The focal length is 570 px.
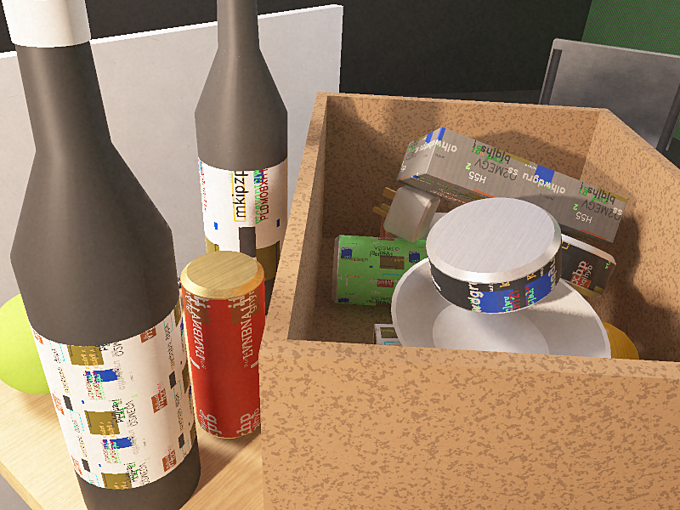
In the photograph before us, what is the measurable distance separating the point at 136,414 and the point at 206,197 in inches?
8.78

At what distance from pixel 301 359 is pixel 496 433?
3.98 inches

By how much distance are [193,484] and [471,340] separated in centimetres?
20.7

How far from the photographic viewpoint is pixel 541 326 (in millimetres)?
393

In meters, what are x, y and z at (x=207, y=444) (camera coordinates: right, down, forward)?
(-0.096, 0.137, 0.411)

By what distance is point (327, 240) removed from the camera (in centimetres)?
65.8

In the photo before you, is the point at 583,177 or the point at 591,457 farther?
the point at 583,177

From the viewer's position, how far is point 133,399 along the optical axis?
30.0cm

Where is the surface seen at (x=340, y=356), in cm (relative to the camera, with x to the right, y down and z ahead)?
(0.0, 4.4, 24.8)

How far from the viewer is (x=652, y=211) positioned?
0.469 metres

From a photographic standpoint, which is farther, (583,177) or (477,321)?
(583,177)

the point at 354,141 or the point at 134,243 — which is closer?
the point at 134,243

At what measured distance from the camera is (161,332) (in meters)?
0.296

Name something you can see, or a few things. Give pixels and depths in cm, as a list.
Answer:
- box (508, 176): 45.5 cm
- can (495, 255): 34.9 cm
- charger (408, 212): 52.2 cm
- bottle (99, 280): 25.8 cm

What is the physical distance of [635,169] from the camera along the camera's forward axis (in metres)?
0.500

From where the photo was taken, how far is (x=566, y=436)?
26.8cm

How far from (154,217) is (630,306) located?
1.350ft

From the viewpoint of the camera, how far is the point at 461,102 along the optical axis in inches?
22.78
